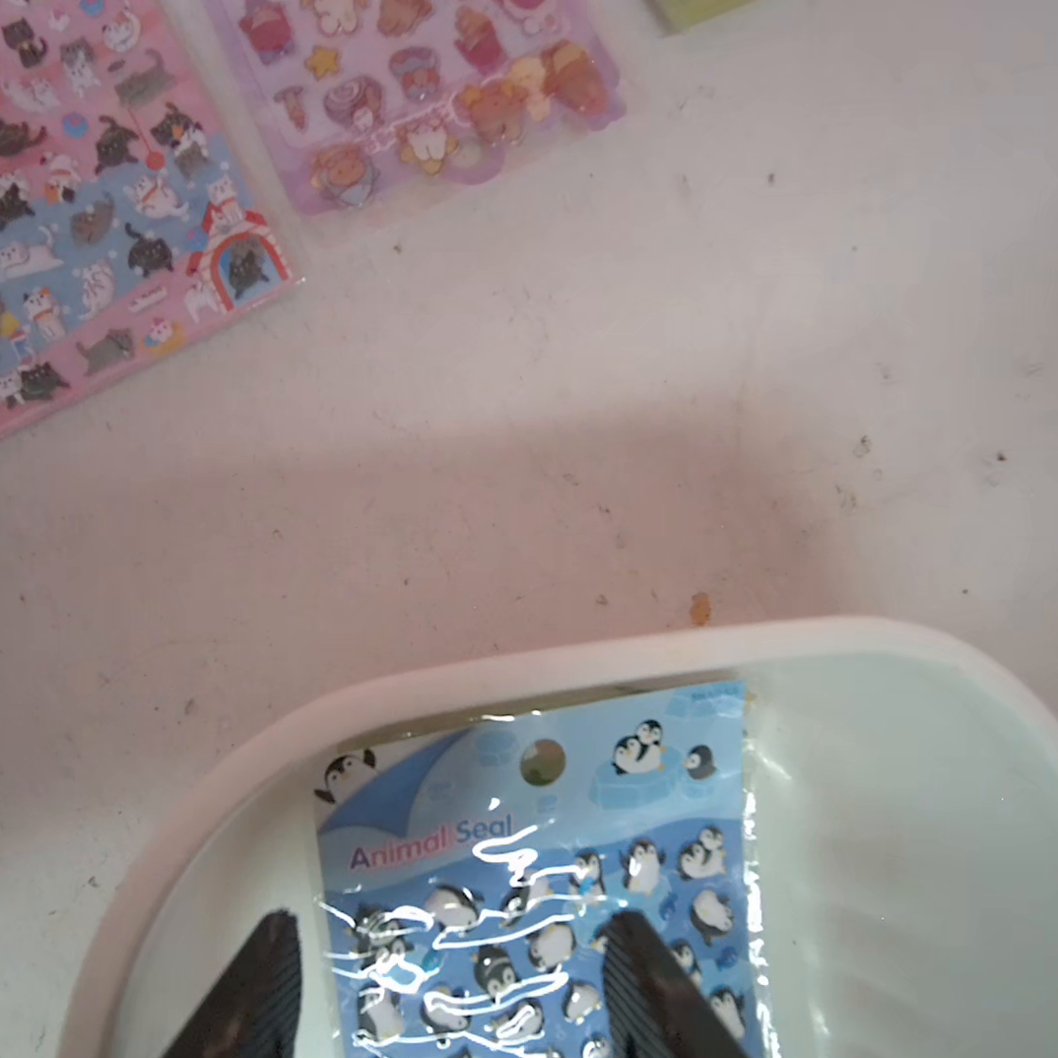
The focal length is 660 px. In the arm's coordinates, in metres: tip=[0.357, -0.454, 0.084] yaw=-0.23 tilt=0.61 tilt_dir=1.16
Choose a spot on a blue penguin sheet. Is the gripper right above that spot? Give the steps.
Blue penguin sheet: pixel (514, 826)
Spot straight below the gripper: (423, 874)
Gap right in the picture ≈ 0.019 m
Gap up in the picture ≈ 0.008 m
Picture right, in the arm's axes = (cos(yaw), sin(yaw)) = (cos(-0.23), sin(-0.23)) = (0.974, -0.228)
Picture up, in the arm's axes = (-sin(yaw), cos(yaw)) = (0.228, 0.974)
Move = gap right · picture right + gap up · picture up = 0.019 · (0.974, -0.228) + 0.008 · (0.228, 0.974) = (0.020, 0.003) m
Goal = tip + move = (0.357, -0.454) + (0.020, 0.003) = (0.377, -0.451) m
Length of the move = √(0.020² + 0.003²) = 0.02022 m
Lined up (within 0.02 m)? 0.02022 ≥ 0.02, so no
